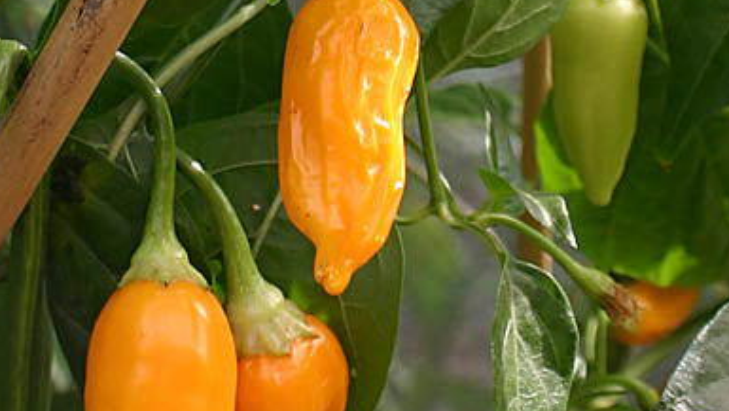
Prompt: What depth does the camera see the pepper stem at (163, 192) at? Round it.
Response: Approx. 39 cm.

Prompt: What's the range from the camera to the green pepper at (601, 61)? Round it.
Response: Approx. 46 cm.

